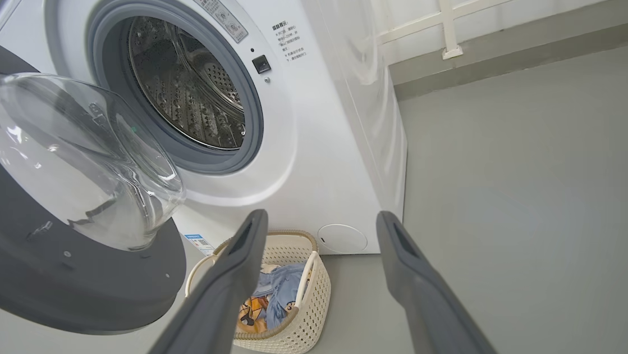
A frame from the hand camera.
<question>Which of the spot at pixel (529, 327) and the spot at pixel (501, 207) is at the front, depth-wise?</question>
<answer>spot at pixel (529, 327)</answer>
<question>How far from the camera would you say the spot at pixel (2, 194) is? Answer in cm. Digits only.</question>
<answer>21.2</answer>
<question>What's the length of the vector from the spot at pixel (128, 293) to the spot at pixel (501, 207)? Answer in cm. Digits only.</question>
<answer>63.7</answer>
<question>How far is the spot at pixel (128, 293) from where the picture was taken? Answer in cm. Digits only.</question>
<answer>27.8</answer>
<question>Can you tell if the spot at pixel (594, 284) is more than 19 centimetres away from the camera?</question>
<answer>yes</answer>
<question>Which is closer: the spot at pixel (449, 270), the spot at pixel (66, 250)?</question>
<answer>spot at pixel (66, 250)</answer>
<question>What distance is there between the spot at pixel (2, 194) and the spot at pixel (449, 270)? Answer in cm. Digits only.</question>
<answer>60.5</answer>
